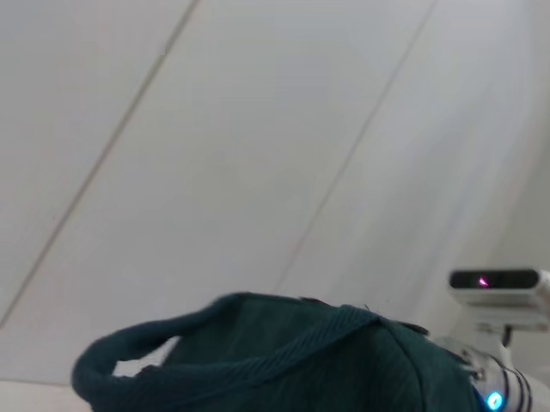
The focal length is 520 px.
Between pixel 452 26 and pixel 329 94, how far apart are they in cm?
32.8

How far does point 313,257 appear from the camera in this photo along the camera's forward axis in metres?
0.80

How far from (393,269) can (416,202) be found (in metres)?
0.14

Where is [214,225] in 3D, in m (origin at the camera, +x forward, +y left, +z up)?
(0.599, 0.063, -0.020)

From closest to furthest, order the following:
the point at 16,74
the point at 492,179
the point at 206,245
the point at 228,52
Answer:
the point at 16,74 → the point at 228,52 → the point at 206,245 → the point at 492,179

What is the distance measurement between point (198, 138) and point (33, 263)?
7.62 inches

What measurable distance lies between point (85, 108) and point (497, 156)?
3.691ft

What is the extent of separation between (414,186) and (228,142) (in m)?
0.53

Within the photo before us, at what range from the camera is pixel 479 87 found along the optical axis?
105.1cm

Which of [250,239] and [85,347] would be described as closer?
[85,347]

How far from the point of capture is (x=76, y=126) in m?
0.43

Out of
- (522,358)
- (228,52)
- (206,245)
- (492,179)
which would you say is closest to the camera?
(228,52)

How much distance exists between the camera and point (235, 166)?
589 millimetres

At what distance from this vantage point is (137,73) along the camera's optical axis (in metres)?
0.45

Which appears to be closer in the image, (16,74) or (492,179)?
(16,74)

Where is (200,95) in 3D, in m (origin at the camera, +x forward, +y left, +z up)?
(0.513, 0.067, 0.111)

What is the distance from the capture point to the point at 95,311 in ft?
1.70

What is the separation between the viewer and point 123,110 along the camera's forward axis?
0.46m

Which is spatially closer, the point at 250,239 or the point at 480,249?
the point at 250,239

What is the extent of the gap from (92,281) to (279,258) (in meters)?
0.29

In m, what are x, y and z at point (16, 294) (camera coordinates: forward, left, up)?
(0.447, 0.213, -0.073)

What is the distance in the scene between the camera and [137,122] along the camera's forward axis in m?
0.47

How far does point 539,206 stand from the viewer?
166.0 centimetres
